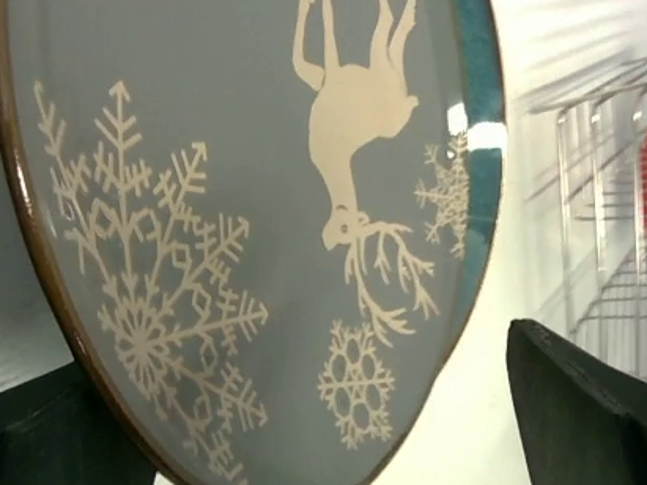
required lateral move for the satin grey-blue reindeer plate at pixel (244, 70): left
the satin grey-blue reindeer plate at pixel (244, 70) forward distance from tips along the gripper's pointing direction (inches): 2.4
